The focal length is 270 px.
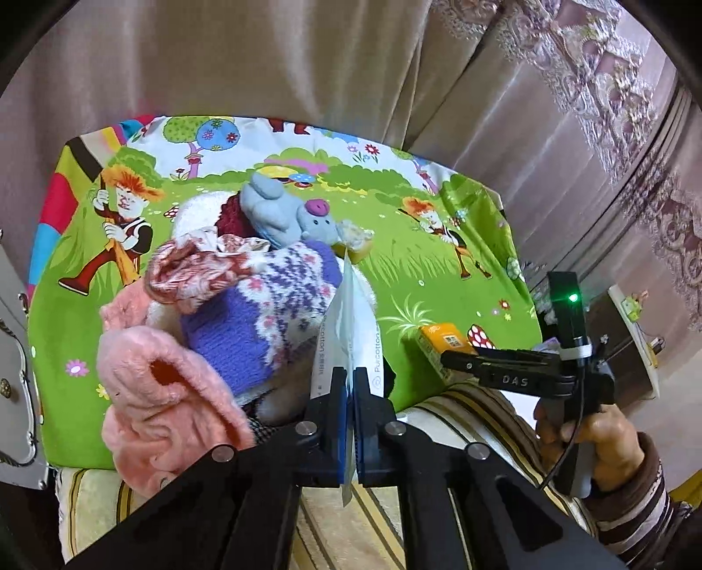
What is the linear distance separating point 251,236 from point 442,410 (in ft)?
0.81

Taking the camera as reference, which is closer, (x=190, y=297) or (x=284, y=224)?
(x=190, y=297)

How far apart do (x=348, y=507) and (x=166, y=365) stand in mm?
139

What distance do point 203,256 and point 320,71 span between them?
0.57 m

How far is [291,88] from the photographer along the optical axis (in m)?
0.44

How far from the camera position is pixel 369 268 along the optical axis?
1.283ft

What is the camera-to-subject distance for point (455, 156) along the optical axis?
69.7cm

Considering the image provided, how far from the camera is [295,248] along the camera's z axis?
0.597 feet

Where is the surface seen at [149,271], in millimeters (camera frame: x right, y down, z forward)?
(-81, -13, 89)

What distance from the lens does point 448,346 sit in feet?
0.93

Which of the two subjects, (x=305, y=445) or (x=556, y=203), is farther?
(x=556, y=203)

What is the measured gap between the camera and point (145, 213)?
0.31 metres

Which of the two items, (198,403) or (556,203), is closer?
(198,403)

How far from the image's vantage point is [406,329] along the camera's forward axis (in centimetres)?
34.5

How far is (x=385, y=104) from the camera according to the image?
0.54 metres

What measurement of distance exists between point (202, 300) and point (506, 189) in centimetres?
95.3

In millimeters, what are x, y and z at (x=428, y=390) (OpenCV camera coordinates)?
(97, 105, 298)

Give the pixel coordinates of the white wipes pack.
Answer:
[347, 333]

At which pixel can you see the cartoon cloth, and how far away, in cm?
(439, 281), 43.6 cm
